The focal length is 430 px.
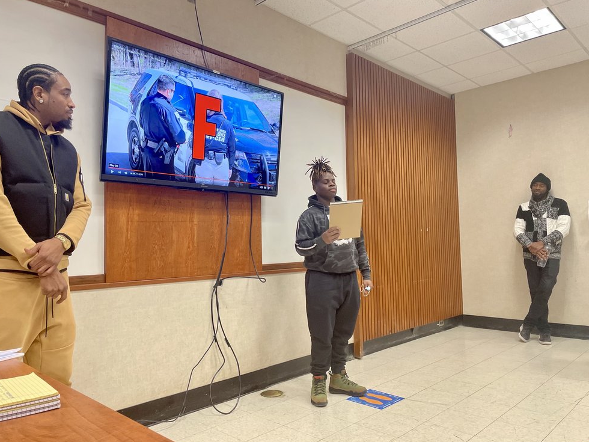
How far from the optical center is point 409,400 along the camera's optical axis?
9.46ft

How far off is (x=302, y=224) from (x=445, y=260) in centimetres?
309

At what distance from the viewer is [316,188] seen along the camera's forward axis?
3130 millimetres

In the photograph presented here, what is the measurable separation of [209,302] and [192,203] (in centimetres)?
68

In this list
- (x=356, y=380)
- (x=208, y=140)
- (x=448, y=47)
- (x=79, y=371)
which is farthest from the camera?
(x=448, y=47)

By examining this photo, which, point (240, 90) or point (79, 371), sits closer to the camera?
point (79, 371)

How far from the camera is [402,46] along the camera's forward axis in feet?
14.0

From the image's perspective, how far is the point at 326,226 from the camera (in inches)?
117

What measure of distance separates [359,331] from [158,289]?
207cm

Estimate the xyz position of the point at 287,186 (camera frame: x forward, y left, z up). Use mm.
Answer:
(3532, 58, 289)

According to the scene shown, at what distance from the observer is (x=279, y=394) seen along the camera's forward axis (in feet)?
10.00

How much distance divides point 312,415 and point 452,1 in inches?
132

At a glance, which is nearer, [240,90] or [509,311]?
[240,90]

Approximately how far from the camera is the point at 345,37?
13.3ft

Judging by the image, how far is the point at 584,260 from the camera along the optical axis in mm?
4688

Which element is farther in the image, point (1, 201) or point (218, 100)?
point (218, 100)

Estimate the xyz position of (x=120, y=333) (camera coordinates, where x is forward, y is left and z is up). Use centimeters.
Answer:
(246, 101, -65)

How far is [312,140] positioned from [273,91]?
727 millimetres

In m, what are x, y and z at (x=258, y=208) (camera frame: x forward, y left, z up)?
(3.26, 0.27, 0.10)

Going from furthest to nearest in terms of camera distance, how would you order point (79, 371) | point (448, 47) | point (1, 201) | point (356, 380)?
point (448, 47) → point (356, 380) → point (79, 371) → point (1, 201)

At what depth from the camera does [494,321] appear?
17.4 ft

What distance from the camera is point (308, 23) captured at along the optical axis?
373 centimetres

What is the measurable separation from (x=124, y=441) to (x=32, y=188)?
1.24 meters
